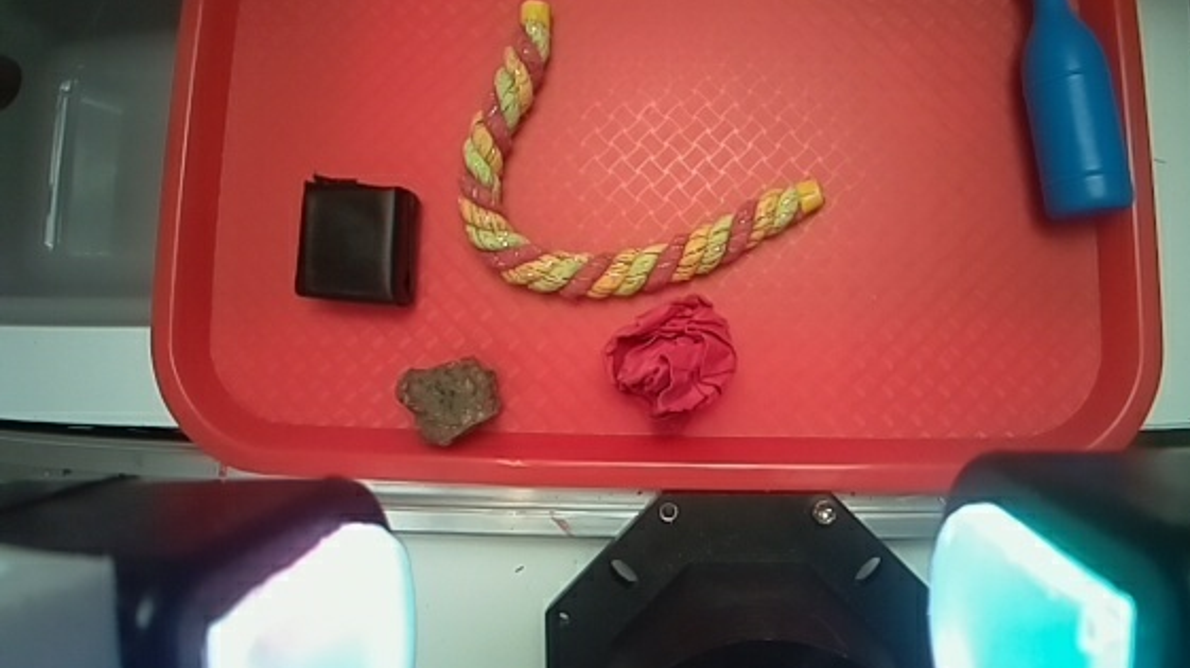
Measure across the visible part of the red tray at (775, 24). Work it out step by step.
True size ≈ 40.7 cm
Edges: (173, 127), (1146, 141)
Apparent size = √((1146 - 173)² + (141 - 127)²) = 973 px
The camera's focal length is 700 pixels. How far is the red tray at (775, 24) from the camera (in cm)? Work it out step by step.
Depth = focal length × true size / apparent size = 700 × 40.7 / 973 = 29.3 cm
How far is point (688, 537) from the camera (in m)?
0.263
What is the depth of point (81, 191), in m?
0.312
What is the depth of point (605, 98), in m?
0.297
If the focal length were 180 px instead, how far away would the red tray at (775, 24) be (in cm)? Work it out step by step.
Depth = focal length × true size / apparent size = 180 × 40.7 / 973 = 7.5 cm
